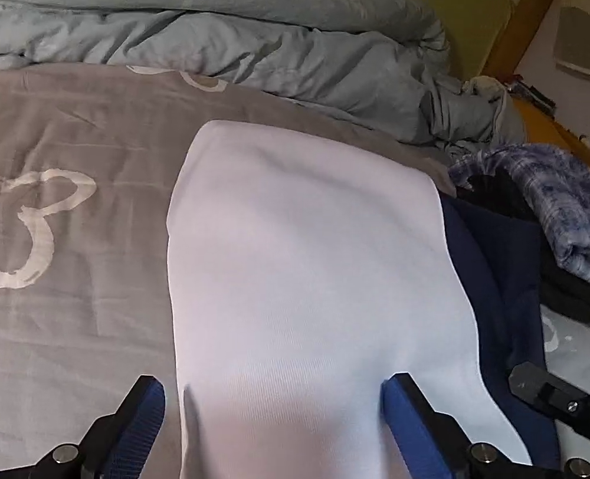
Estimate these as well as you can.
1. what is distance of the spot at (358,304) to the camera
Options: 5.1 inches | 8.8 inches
5.1 inches
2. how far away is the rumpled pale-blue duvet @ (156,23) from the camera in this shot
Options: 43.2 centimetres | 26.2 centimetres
43.2 centimetres
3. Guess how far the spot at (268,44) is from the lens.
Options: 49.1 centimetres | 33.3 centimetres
49.1 centimetres
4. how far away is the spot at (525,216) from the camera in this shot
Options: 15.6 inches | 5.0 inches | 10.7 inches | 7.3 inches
15.6 inches
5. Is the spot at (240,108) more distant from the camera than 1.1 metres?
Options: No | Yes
No
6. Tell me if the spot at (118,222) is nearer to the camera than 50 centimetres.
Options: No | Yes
Yes
